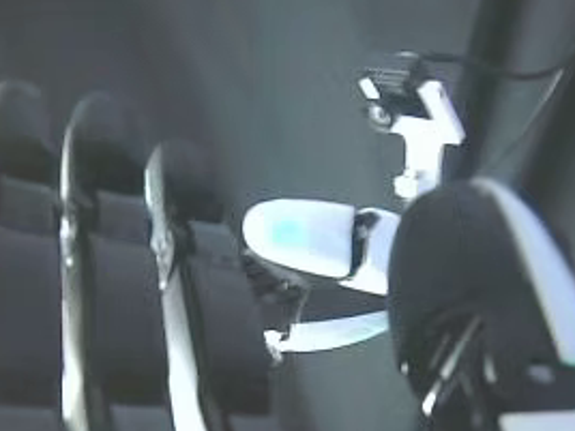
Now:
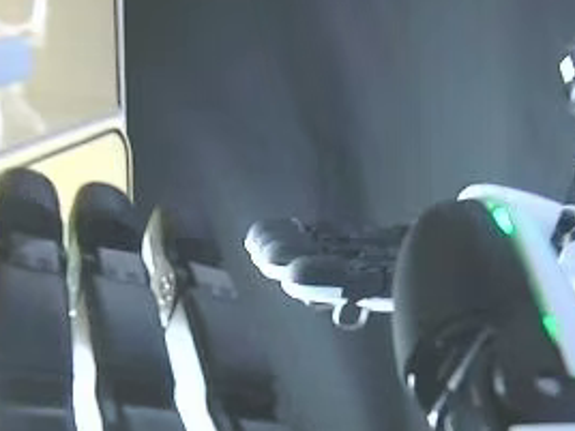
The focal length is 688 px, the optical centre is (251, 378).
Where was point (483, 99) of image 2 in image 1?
[339, 108]
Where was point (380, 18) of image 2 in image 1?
[228, 37]
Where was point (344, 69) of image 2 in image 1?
[200, 90]
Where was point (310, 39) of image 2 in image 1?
[162, 64]
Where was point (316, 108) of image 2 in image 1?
[178, 131]
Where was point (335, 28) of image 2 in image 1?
[186, 51]
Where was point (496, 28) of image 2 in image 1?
[341, 38]
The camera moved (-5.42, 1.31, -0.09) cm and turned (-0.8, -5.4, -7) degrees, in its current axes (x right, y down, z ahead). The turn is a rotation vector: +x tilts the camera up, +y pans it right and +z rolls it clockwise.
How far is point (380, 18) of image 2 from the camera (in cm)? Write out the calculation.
In image 1: (228, 37)
Lens distortion: too large to triangulate
Depth by eye: about 80.6 cm
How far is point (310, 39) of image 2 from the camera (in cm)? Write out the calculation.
In image 1: (162, 64)
Lens distortion: too large to triangulate
Depth by eye: about 84.1 cm
